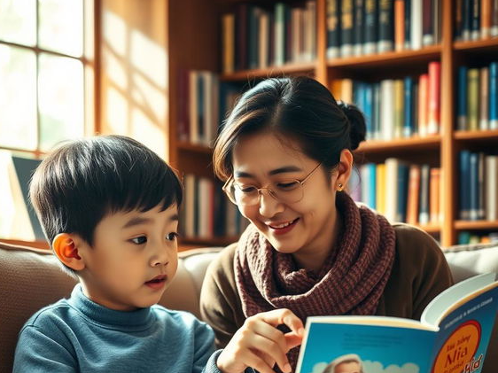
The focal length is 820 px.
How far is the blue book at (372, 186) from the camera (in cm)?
358.6
